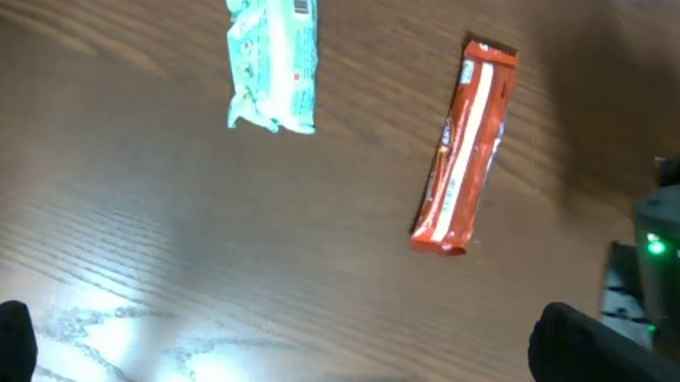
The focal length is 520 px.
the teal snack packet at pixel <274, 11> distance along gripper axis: 31.8 cm
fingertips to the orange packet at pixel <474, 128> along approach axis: 33.2 cm
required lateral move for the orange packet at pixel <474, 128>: right
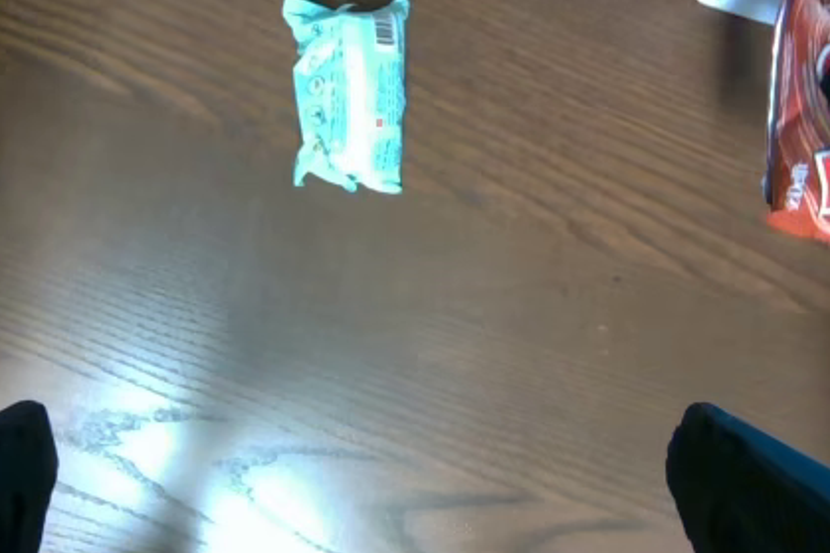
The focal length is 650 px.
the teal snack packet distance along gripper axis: 31.7 cm
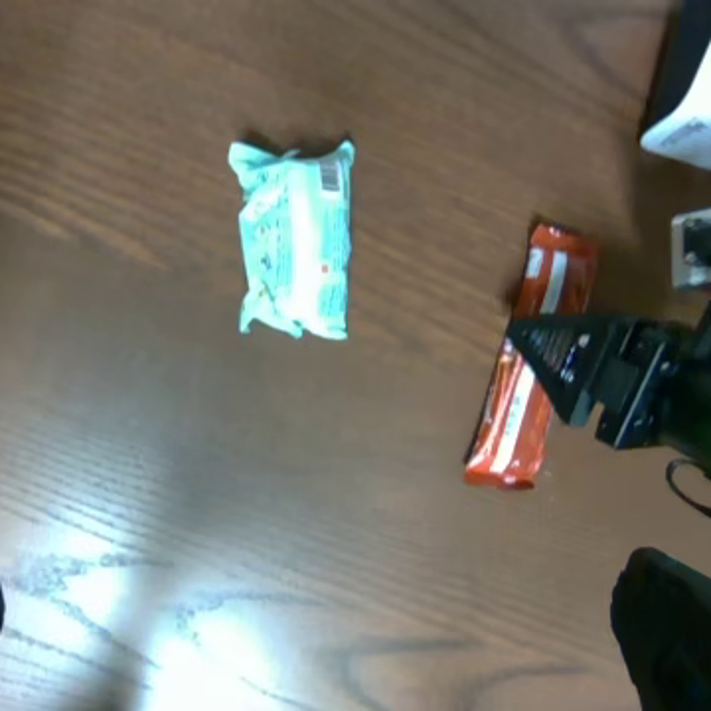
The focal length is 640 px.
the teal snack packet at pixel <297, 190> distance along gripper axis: 31.8 cm
